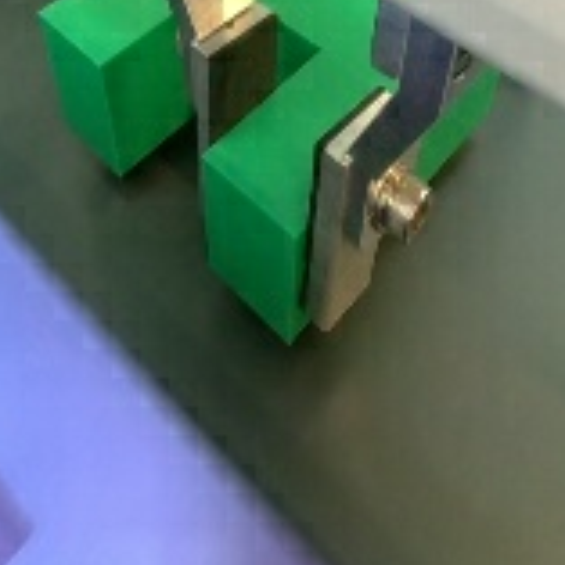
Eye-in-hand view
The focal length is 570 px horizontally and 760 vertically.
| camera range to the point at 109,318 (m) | 0.16 |
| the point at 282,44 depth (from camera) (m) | 0.18 |
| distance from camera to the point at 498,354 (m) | 0.16 |
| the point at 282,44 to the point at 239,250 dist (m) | 0.06 |
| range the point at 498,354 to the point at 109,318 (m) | 0.11 |
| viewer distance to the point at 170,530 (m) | 0.07 |
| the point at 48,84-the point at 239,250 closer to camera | point at 239,250 |
